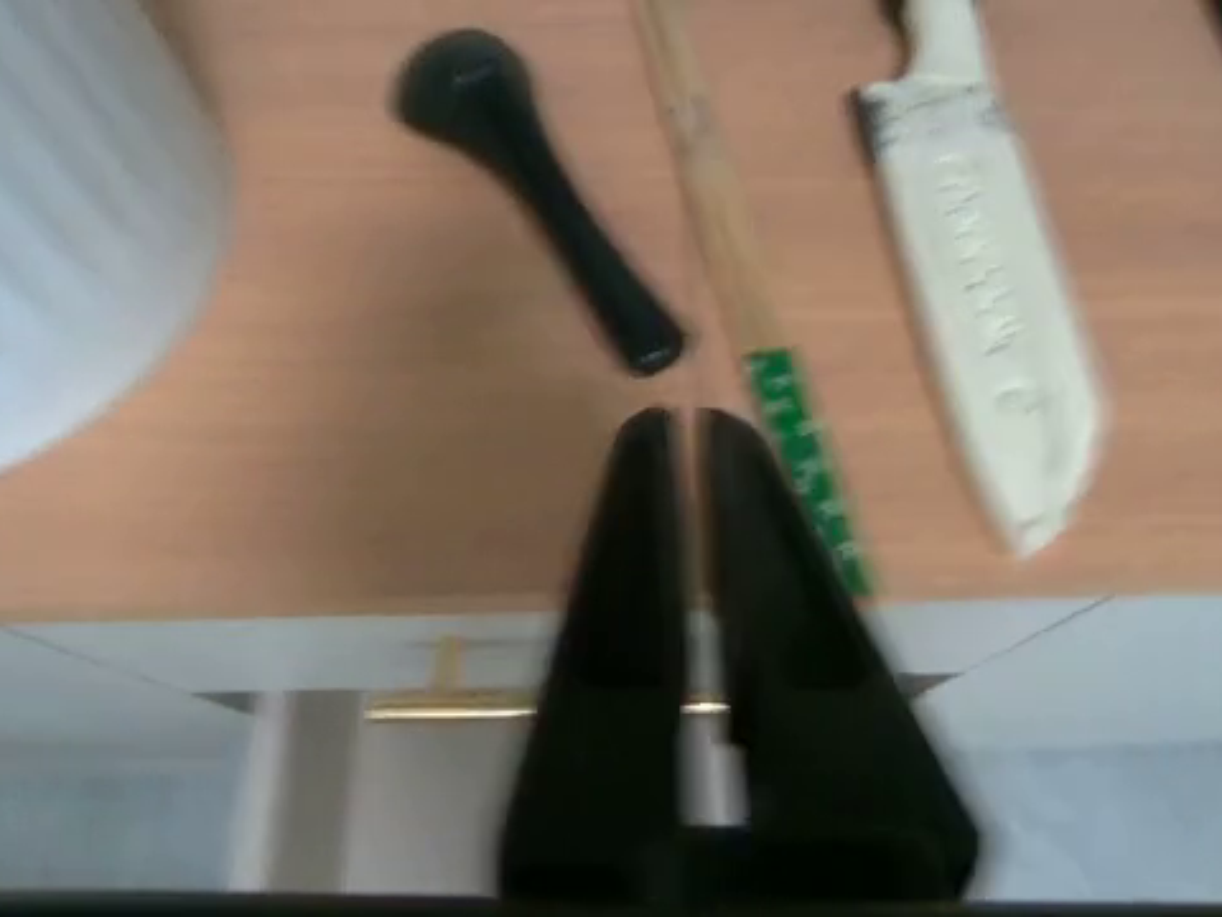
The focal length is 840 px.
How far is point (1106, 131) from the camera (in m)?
0.302
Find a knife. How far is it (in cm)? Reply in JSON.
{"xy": [994, 304], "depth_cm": 25.2}
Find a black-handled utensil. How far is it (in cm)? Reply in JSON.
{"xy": [467, 105], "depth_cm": 28.3}
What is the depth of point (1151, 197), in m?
0.292
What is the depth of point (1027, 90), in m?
0.307
